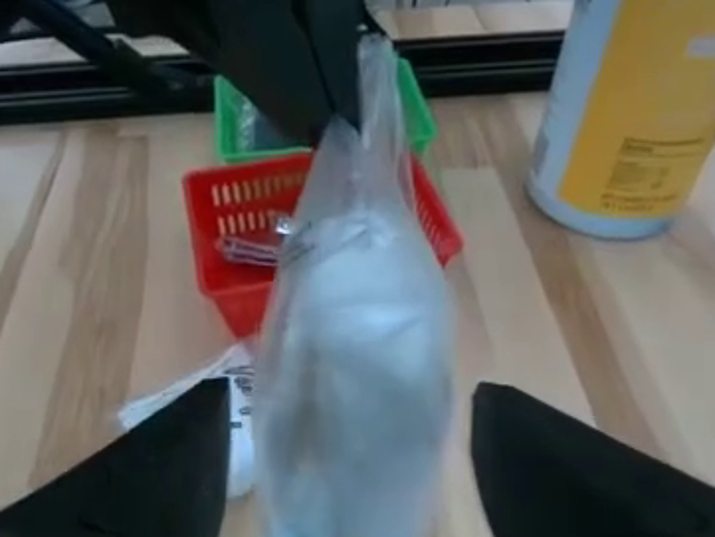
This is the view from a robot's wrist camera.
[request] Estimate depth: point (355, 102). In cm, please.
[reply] Approx. 11.5 centimeters
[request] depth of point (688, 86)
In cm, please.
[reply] Approx. 38.3 centimeters
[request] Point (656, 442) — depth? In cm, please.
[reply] Approx. 35.7 centimeters
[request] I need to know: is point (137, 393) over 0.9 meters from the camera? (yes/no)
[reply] No
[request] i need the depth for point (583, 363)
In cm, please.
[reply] Approx. 39.2 centimeters
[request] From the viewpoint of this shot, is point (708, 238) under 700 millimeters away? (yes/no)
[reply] Yes
